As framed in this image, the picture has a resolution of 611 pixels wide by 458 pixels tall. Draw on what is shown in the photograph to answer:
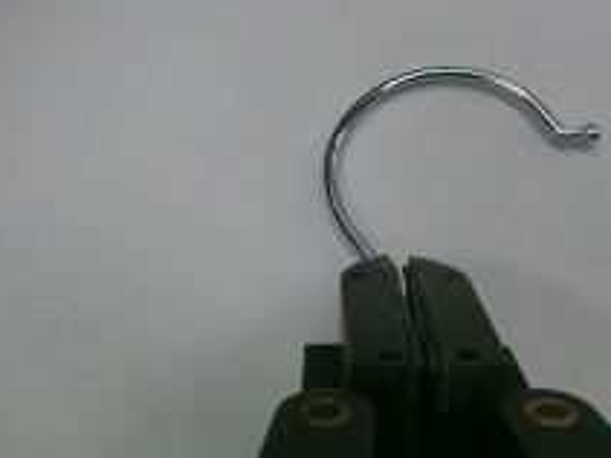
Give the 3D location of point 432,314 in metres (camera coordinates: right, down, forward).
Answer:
(0.017, 0.011, 0.081)

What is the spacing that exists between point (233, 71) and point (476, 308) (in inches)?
3.22

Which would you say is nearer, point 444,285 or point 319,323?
point 444,285

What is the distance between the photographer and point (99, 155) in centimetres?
13.4

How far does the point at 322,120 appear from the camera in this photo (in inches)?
5.15

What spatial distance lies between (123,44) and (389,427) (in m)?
0.109

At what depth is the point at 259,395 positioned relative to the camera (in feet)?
0.358

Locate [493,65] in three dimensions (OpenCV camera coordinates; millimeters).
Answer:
(39, -34, 131)

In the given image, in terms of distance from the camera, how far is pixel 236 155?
13.0 cm

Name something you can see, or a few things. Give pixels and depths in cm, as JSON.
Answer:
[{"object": "shiny silver metal hook", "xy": [444, 76], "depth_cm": 13.2}]

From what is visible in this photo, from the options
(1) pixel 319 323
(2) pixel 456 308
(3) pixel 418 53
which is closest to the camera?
(2) pixel 456 308

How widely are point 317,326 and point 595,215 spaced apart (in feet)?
0.183

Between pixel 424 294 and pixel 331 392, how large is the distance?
0.073 feet

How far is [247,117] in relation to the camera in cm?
13.3

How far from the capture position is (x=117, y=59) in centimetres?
14.4

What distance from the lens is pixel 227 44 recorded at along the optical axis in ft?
0.466

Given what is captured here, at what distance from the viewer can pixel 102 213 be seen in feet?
0.422

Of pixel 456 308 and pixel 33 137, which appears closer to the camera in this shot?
pixel 456 308
